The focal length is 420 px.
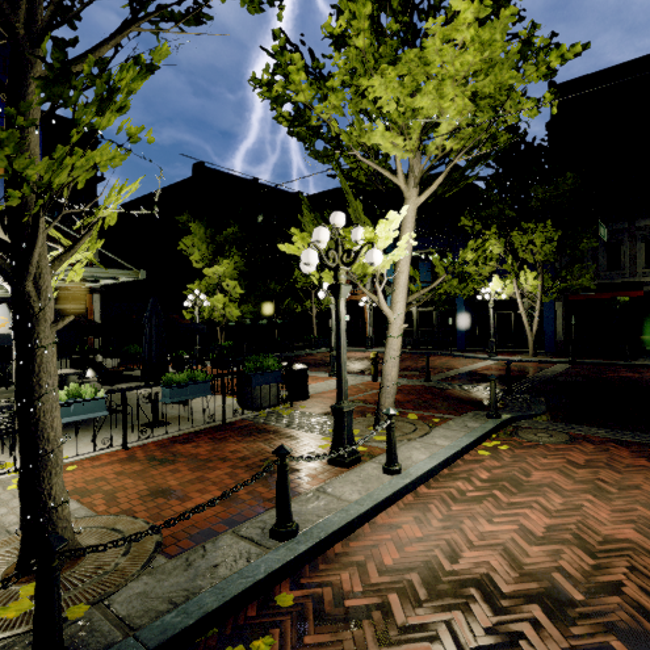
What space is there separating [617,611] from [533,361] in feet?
55.5

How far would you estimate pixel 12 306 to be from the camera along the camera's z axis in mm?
3871

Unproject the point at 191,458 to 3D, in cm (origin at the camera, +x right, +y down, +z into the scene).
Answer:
(-208, 210, 683)

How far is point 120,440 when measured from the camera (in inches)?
314

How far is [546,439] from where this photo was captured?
7328 mm

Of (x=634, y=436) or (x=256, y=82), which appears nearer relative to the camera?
(x=256, y=82)

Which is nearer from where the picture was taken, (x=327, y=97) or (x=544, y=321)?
(x=327, y=97)

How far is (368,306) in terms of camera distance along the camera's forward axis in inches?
1070

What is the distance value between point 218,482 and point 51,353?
2.78 meters

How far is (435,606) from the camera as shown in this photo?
332 cm

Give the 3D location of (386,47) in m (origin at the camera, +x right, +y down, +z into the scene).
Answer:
(0.83, -3.67, 5.42)

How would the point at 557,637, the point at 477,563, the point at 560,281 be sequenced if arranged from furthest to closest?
the point at 560,281 > the point at 477,563 > the point at 557,637

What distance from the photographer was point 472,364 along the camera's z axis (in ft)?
61.3

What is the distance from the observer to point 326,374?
15795 mm

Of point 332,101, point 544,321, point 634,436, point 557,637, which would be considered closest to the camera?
point 557,637

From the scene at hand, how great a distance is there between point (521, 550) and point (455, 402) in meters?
6.43

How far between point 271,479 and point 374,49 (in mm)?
6224

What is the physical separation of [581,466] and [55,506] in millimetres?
6502

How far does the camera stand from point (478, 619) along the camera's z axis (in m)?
3.14

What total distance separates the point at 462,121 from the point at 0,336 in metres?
8.80

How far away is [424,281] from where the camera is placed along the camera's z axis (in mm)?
25465

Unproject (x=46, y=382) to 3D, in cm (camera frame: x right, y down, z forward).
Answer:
(-246, 51, 393)

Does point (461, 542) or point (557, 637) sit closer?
point (557, 637)
